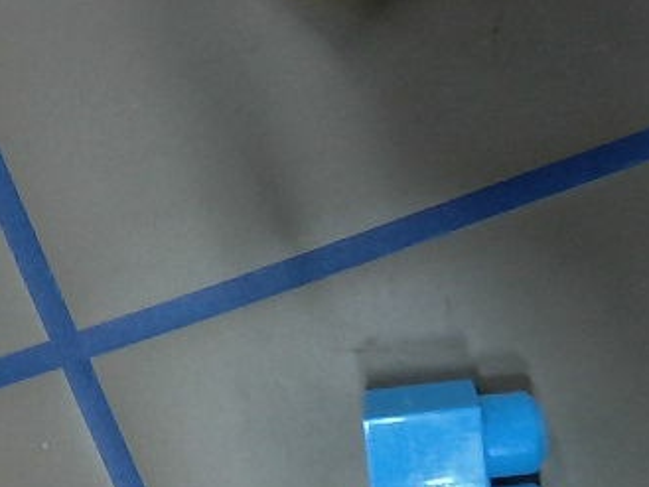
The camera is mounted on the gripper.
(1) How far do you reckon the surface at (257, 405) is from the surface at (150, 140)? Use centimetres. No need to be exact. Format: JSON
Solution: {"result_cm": 9}
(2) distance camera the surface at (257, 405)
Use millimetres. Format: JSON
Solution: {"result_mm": 311}
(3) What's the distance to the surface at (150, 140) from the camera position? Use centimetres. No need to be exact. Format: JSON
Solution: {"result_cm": 30}
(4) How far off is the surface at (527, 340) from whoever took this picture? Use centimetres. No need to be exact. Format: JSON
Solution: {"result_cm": 30}
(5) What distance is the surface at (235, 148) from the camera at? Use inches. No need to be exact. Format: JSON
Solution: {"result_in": 12}
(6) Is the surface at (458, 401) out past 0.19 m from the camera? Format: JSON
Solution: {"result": true}
